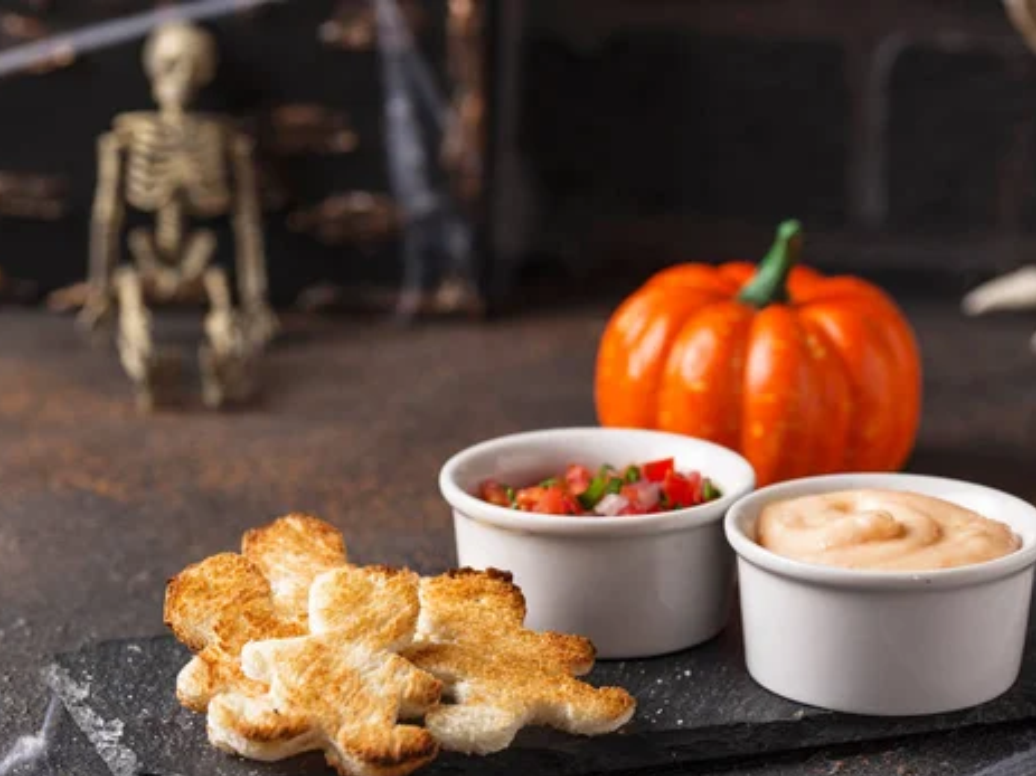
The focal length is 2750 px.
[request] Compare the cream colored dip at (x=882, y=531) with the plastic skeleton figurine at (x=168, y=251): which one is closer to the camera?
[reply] cream colored dip
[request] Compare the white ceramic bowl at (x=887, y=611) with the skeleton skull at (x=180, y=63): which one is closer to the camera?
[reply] white ceramic bowl
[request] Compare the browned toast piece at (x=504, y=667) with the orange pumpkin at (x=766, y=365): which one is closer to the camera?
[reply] browned toast piece
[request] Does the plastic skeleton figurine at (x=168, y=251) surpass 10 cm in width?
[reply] No
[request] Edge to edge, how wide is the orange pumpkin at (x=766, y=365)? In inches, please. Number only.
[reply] 3.5
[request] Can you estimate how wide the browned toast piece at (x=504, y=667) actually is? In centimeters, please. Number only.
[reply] 4.8
